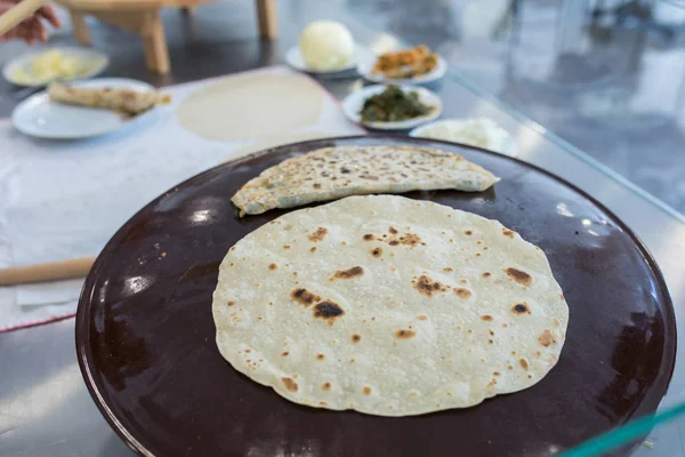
What is the distance between the camera and the white saucer at 416,80, in m? Just the number. 1.34
Between the white plate at 74,117 and the small white bowl at 490,133, who has larger size in reality? white plate
Estimate how far the round flatbread at 387,309 lies from the white plate at 74,117 in the physical scene. In m, please. Just the number. 0.69
When you look at this picture and think about how far things are from the camera, which would you say is nearer, the small white bowl at 490,133 or the round flatbread at 387,309? round flatbread
What is the real-world size of the round flatbread at 387,309 at its longest, in m? Just the number. 0.32
